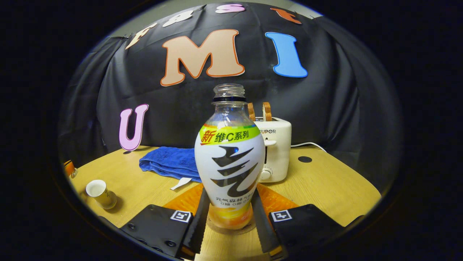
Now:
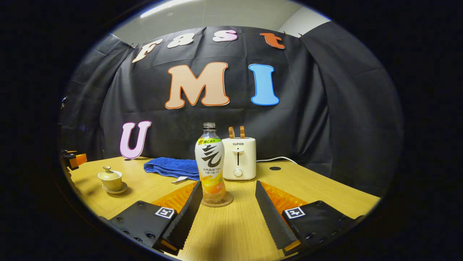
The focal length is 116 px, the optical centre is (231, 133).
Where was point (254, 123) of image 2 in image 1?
[279, 99]
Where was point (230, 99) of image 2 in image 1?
[245, 68]
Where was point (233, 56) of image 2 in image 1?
[243, 24]
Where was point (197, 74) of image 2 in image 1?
[199, 43]
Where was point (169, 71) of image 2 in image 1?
[164, 45]
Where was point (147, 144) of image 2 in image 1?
[146, 130]
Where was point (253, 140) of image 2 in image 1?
[287, 124]
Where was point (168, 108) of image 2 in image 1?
[164, 85]
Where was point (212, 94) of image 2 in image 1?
[221, 62]
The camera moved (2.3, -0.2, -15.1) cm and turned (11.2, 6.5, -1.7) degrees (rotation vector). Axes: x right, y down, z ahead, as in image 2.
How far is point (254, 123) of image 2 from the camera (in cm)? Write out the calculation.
Same point in image 1: (279, 99)
Lens distortion: too large to triangulate
Depth ≈ 61.9 cm
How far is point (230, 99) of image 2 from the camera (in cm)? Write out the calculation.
Same point in image 1: (245, 68)
Lens distortion: too large to triangulate
Depth ≈ 59.2 cm
